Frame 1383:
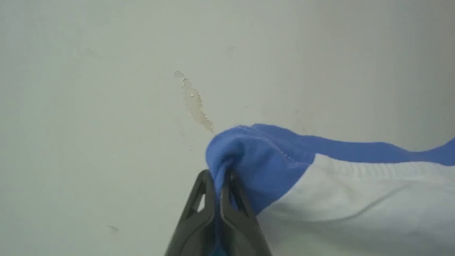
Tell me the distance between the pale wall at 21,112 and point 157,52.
I get 6.4 inches.

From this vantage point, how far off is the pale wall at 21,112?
It's roughly 11.1 inches from the lens.

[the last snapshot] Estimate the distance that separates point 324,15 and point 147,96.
Roughly 9.4 inches.

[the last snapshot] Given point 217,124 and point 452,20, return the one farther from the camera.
It would be point 452,20.

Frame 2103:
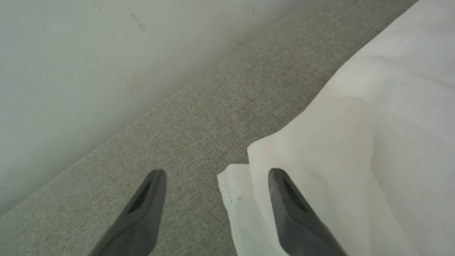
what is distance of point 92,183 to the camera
It's about 7.4 inches away.

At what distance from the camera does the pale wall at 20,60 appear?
About 7.0 inches.

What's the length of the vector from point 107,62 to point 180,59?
I get 2.6 inches.

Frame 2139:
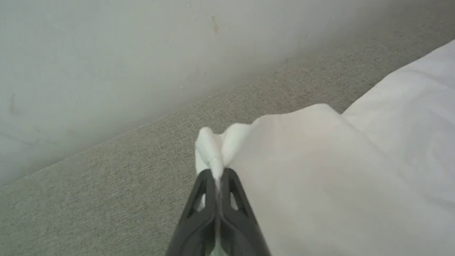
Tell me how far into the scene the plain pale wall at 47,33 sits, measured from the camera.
About 8.2 inches from the camera.

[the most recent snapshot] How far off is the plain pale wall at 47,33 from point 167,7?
Close to 3.8 inches.

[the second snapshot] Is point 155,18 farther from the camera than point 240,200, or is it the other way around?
Probably point 155,18.

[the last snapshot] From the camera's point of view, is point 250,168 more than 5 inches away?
Yep.

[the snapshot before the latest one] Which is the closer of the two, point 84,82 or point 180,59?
I'd say point 84,82.

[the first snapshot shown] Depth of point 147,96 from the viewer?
I'd say 11.5 inches.

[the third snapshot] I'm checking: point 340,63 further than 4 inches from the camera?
Yep.

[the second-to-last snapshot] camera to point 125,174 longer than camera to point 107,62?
Nope.

